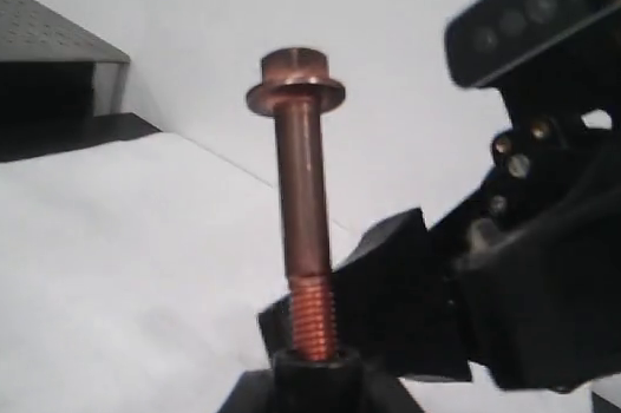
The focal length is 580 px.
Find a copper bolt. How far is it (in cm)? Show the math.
Location: (295, 92)
Endpoints: (295, 48), (295, 348)
Span in pixels = 348 − 48 = 300 px
Actual span ≈ 5.6 cm
Depth = focal length × actual span / span in pixels = 580 × 5.6 / 300 = 10.8 cm
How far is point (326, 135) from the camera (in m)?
0.637
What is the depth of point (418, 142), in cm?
59.1
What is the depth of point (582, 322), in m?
0.145
